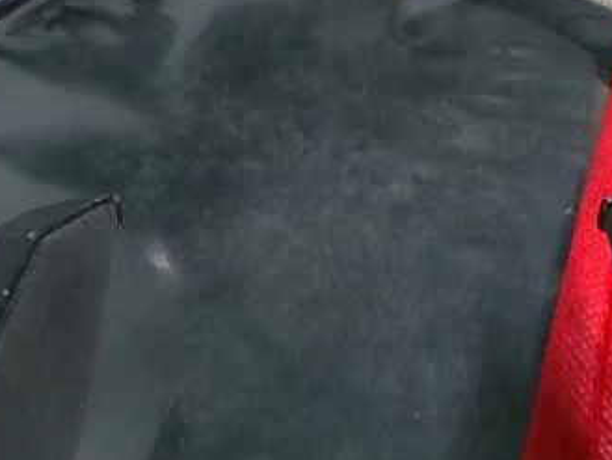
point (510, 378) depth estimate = 0.124 m.
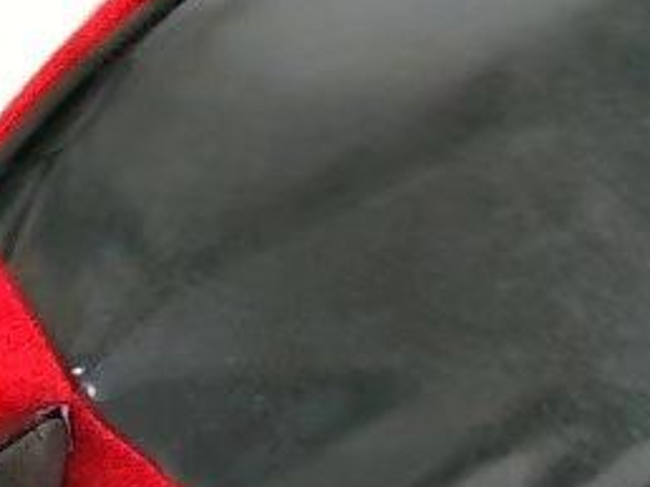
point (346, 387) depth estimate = 0.105 m.
